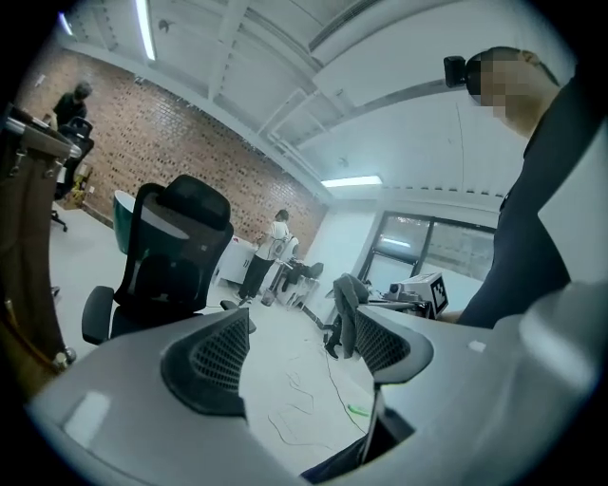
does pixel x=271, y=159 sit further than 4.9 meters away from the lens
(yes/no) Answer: no
